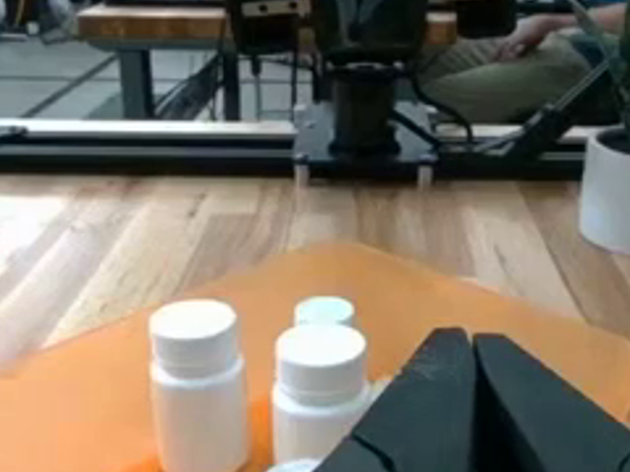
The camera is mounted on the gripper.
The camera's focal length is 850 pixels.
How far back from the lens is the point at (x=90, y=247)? Approx. 0.636 m.
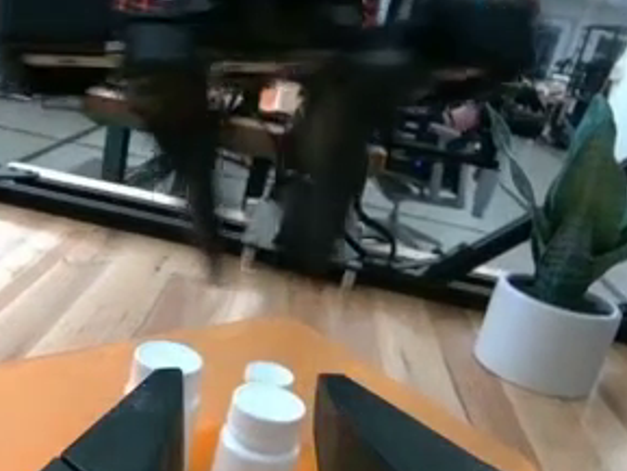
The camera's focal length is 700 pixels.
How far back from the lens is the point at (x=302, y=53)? Approx. 0.253 m.
